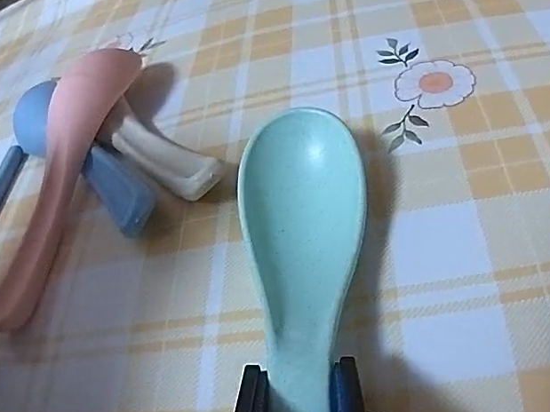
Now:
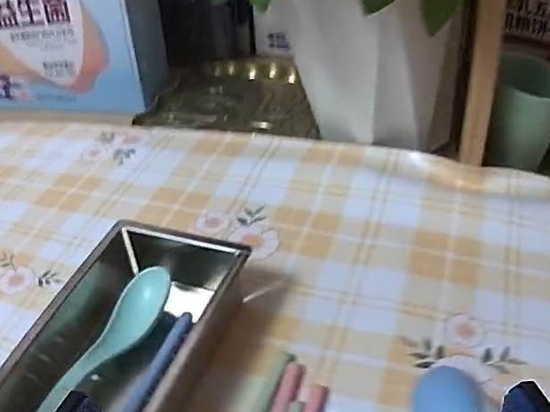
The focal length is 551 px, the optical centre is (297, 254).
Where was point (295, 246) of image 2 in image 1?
out of view
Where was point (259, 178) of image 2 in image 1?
out of view
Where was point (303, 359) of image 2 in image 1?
out of view
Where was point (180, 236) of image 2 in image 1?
out of view
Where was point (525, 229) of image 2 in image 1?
out of view
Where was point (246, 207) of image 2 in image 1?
out of view
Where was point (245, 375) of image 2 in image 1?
out of view
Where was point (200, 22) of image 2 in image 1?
out of view
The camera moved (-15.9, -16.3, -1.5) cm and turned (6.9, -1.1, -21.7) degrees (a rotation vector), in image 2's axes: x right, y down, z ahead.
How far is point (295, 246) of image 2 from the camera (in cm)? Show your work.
Same point in image 1: out of view, so can't triangulate
Depth ≈ 38.5 cm
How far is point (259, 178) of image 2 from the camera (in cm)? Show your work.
Same point in image 1: out of view, so can't triangulate
Depth ≈ 44.4 cm
